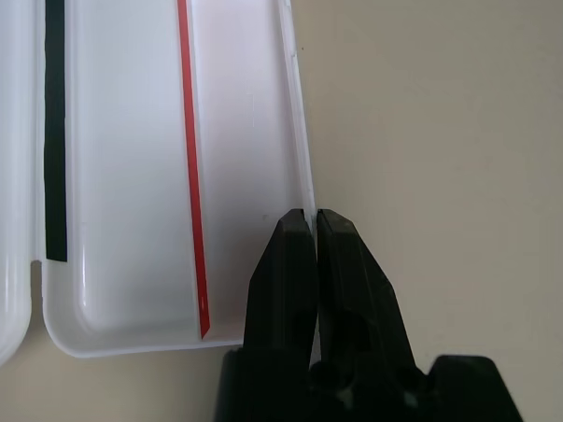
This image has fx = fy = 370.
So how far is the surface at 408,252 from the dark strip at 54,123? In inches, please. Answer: Around 5.0in.
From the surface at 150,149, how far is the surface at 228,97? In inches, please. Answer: Close to 1.3in.
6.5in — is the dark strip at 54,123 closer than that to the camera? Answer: yes
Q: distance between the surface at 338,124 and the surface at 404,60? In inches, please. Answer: roughly 1.3in
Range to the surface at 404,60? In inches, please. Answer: I'd estimate 5.1in.
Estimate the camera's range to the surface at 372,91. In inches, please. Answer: Maybe 5.1in.
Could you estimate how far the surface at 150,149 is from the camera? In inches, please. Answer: That's 4.9in.
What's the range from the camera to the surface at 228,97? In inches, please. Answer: Its depth is about 5.0in.
